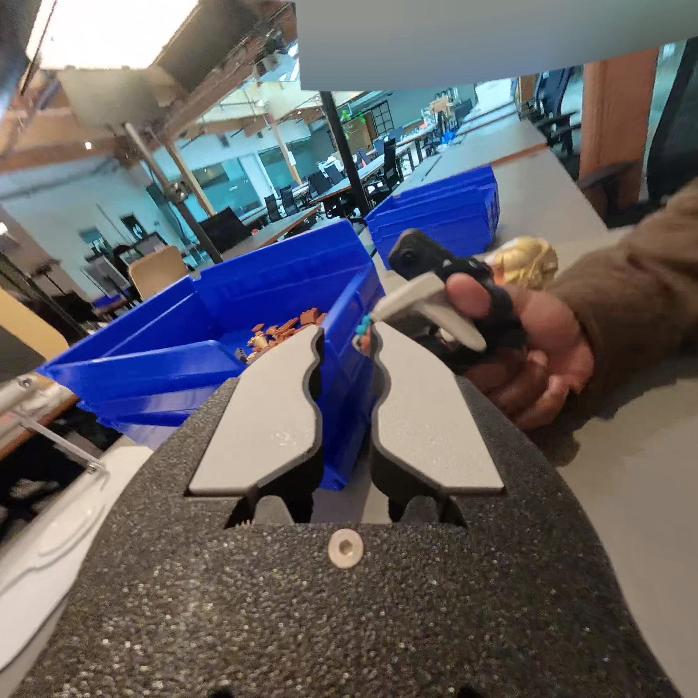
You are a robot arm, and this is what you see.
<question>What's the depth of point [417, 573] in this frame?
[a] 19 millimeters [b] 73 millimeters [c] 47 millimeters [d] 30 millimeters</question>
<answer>[c]</answer>
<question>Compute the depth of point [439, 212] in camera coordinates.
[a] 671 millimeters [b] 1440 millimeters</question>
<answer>[a]</answer>
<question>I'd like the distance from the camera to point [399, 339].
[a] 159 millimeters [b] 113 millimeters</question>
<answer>[b]</answer>
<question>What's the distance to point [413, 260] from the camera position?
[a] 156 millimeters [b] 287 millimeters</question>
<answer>[b]</answer>
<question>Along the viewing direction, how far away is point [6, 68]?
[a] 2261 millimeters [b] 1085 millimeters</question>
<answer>[a]</answer>
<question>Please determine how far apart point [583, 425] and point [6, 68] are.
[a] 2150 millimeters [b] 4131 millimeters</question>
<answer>[b]</answer>
